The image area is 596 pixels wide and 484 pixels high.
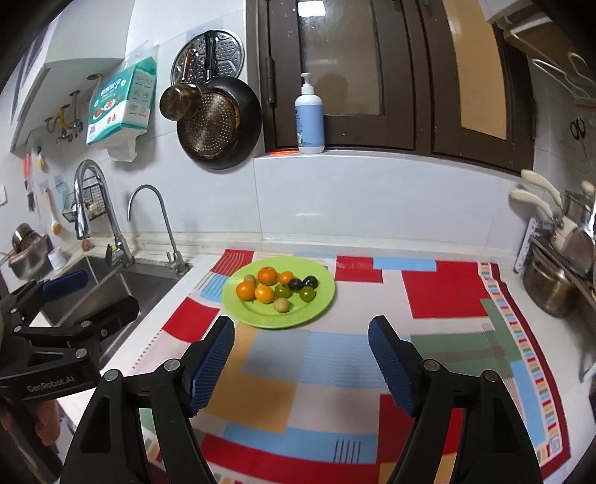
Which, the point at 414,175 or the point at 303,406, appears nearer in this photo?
the point at 303,406

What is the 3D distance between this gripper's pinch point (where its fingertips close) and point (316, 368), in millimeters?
204

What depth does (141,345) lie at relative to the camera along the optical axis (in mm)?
319

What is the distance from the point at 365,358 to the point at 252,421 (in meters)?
0.180

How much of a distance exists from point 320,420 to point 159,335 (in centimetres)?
29.3

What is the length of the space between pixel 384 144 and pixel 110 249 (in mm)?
780

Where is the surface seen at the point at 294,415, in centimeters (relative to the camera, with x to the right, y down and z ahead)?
(-0.9, 19.5, 23.1)

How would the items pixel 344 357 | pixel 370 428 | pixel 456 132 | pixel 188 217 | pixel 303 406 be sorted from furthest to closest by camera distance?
1. pixel 188 217
2. pixel 456 132
3. pixel 344 357
4. pixel 303 406
5. pixel 370 428

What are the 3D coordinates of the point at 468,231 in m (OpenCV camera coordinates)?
(0.399, -0.060, 0.441)

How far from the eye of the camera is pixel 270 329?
0.362m

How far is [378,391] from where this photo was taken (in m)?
0.250

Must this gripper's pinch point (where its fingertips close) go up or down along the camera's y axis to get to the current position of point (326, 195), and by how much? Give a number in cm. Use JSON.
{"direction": "up", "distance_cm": 16.7}

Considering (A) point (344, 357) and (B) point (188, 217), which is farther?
(B) point (188, 217)

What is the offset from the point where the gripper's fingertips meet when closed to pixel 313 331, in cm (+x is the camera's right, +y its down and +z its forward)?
(1.8, 8.5, 22.5)

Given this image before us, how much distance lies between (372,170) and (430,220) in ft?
0.574

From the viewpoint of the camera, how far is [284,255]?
21.48 inches

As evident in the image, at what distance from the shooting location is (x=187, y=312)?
15.28 inches

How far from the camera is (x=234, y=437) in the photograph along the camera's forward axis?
20.1 cm

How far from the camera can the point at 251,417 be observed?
22.8 centimetres

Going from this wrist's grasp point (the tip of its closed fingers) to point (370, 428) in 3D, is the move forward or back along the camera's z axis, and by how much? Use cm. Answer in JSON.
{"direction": "forward", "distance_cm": 7.6}

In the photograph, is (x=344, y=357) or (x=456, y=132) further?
(x=456, y=132)

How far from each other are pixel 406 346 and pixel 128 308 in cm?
16.2

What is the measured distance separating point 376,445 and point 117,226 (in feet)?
2.693

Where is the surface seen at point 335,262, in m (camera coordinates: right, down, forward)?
(0.077, 0.014, 0.512)

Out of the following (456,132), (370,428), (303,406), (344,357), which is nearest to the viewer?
(370,428)

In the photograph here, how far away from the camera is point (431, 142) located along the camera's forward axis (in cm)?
42.7

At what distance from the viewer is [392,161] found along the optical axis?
1.353ft
